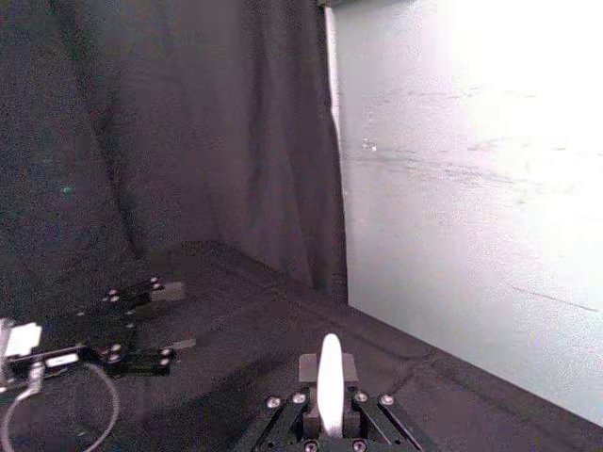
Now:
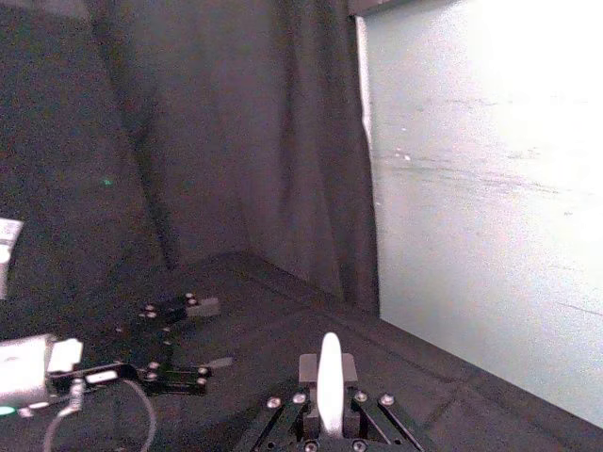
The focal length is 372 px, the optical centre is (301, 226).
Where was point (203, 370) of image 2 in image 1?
[167, 351]
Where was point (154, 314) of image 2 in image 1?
[117, 298]
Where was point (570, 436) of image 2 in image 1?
[513, 402]
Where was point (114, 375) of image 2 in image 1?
[75, 358]
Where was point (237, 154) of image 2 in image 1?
[206, 143]
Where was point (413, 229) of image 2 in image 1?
[379, 218]
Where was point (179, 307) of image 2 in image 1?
[143, 291]
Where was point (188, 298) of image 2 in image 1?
[153, 282]
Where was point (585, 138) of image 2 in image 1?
[536, 131]
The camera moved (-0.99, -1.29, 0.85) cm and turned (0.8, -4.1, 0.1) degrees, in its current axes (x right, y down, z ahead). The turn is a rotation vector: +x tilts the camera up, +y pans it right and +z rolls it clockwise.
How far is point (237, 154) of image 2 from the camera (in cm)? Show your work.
In image 1: (206, 143)
Lens distortion: small
Without the rotation = (206, 143) rotated by (-0.8, 4.1, -0.1) degrees = (234, 150)
Parallax in y = 150 - 154 = -4 px, too small to triangulate
Estimated depth ≈ 82.1 cm
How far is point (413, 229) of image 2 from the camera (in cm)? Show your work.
In image 1: (379, 218)
Lens distortion: small
Without the rotation = (379, 218) rotated by (-0.8, 4.1, -0.1) degrees = (407, 223)
Parallax in x = 407 - 413 = -6 px, too small to triangulate
Estimated depth ≈ 84.1 cm
